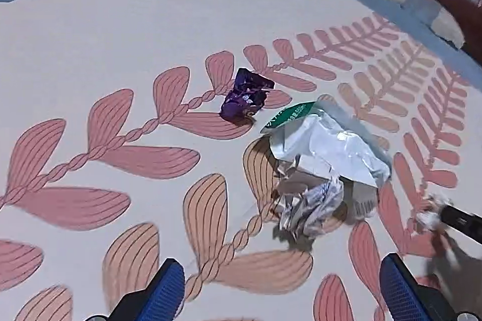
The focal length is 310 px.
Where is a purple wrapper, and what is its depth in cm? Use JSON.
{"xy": [245, 95], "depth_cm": 24.8}
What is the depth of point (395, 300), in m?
0.097
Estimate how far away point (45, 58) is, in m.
0.200
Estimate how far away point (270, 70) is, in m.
0.335
